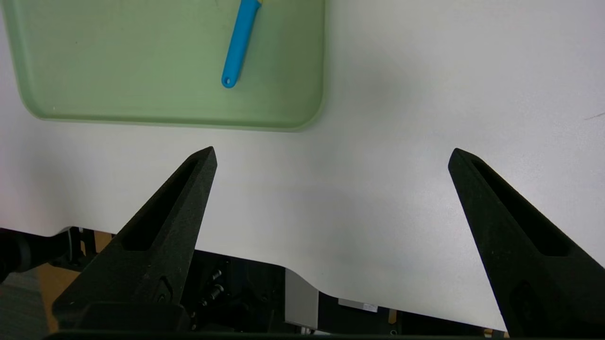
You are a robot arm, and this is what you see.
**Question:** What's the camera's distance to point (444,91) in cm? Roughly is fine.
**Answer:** Looks like 24 centimetres.

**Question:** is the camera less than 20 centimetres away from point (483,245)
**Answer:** Yes.

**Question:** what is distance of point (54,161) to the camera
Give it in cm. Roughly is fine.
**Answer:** I'd estimate 39 centimetres.

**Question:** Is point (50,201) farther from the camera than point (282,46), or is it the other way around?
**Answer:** Farther: point (50,201)

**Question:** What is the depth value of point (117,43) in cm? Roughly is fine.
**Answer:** That's 32 centimetres.

